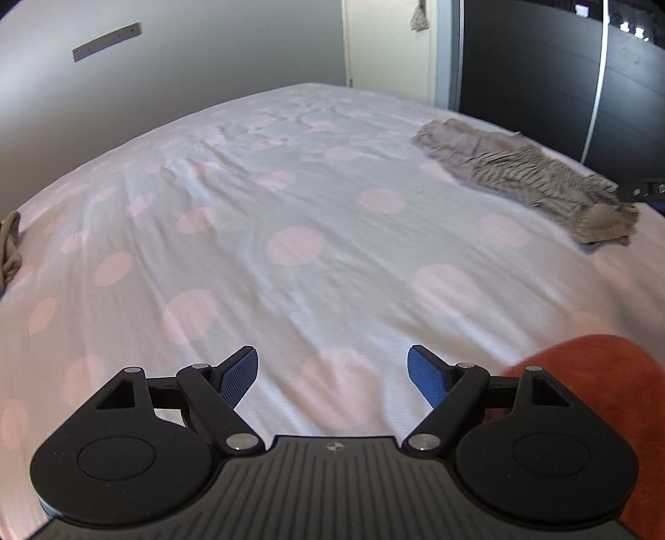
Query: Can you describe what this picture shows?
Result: A black gripper with blue-padded fingers is over a bed with a pale, pink-dotted sheet, with some crumpled fabric lying on it and a door and dark panels behind.
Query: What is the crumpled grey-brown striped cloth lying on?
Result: The polka-dot bed sheet.
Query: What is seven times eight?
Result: Fifty-six.
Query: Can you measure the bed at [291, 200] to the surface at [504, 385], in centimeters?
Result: 37.8 centimeters
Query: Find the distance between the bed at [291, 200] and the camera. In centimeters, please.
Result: 41.8 centimeters
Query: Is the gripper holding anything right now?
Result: No, it's empty.
